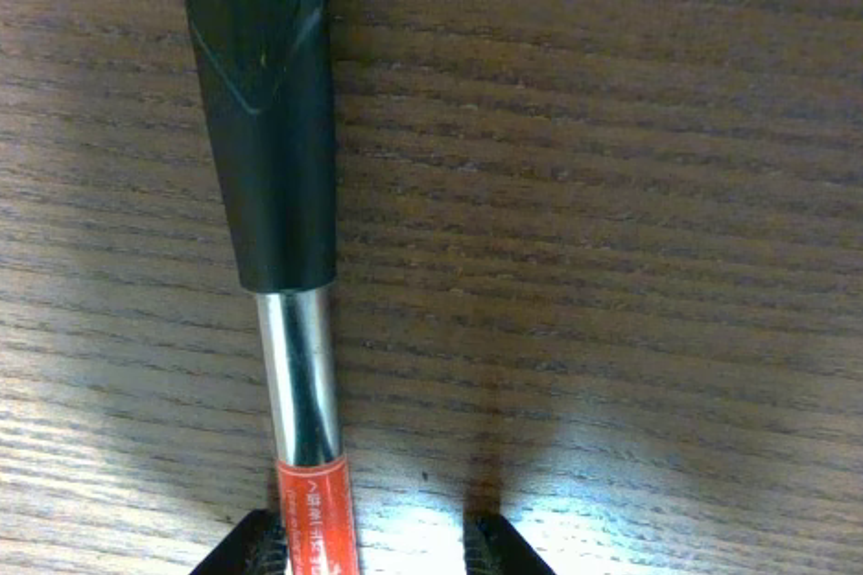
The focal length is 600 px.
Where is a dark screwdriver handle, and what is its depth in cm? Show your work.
Location: (260, 37)
Opposite edges: (212, 149), (333, 136)
Size in the image = √((333 − 212)² + (149 − 136)²) = 122 px
True size ≈ 1.4 cm
Depth = focal length × true size ÷ size in the image = 600 × 1.4 ÷ 122 = 6.9 cm
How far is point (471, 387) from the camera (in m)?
0.088
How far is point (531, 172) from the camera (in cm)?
7.7
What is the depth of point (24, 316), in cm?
9.1
